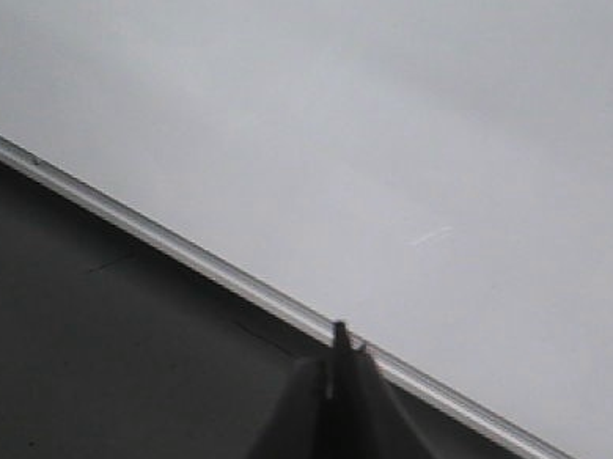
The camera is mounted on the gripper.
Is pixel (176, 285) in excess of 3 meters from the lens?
No

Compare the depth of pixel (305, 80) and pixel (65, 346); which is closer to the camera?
Pixel (305, 80)

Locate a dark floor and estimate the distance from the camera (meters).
(16, 367), 1.20 meters

